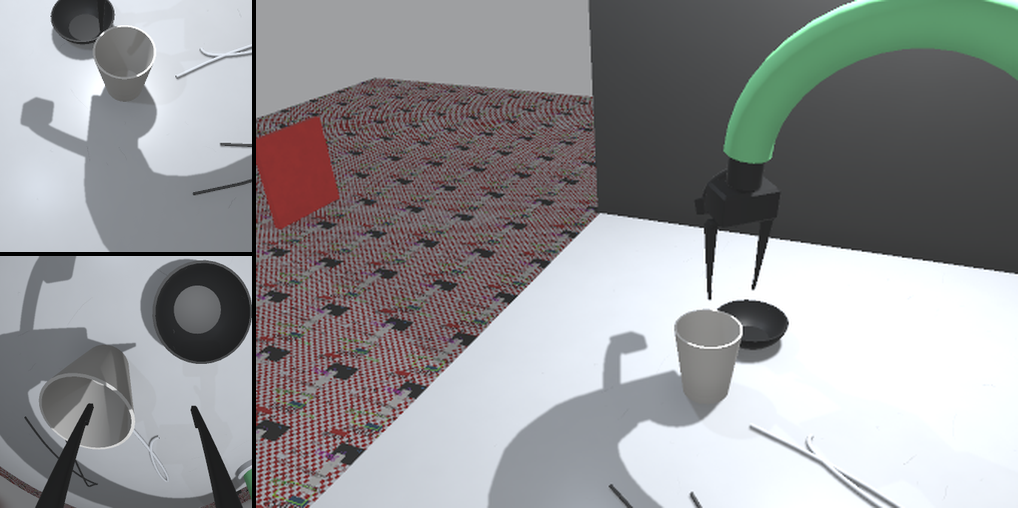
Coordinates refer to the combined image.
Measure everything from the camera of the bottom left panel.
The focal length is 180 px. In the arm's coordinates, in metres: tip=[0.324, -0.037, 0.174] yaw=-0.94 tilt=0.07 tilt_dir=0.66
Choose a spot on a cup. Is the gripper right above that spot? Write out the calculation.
Cup: pixel (83, 391)
Where the gripper would land: (143, 344)
Error right in the picture ≈ -0.077 m
Error up in the picture ≈ -0.054 m
Picture right, in the arm's axes = (cos(yaw), sin(yaw)) = (cos(-0.94), sin(-0.94)) = (0.590, -0.808)
Picture up, in the arm's axes = (-sin(yaw), cos(yaw)) = (0.808, 0.590)
Move = error right × picture right + error up × picture up = -0.077 × (0.590, -0.808) + (-0.054) × (0.808, 0.590) = (-0.089, 0.030) m
Goal = tip + move = (0.324, -0.037) + (-0.089, 0.030) = (0.235, -0.007) m
Distance to move = √((-0.089)² + 0.030²) = 0.094 m
Lined up (within 0.02 m)? 0.094 ≥ 0.02, so no
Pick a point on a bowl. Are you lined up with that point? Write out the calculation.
Bowl: pixel (202, 311)
Where the gripper would land: (143, 344)
Error right in the picture ≈ 0.070 m
Error up in the picture ≈ 0.047 m
Picture right, in the arm's axes = (cos(yaw), sin(yaw)) = (cos(-0.94), sin(-0.94)) = (0.590, -0.808)
Picture up, in the arm's axes = (-sin(yaw), cos(yaw)) = (0.808, 0.590)
Move = error right × picture right + error up × picture up = 0.070 × (0.590, -0.808) + 0.047 × (0.808, 0.590) = (0.079, -0.029) m
Goal = tip + move = (0.324, -0.037) + (0.079, -0.029) = (0.403, -0.066) m
Distance to move = √(0.079² + (-0.029)²) = 0.084 m
Lined up (within 0.02 m)? 0.084 ≥ 0.02, so no
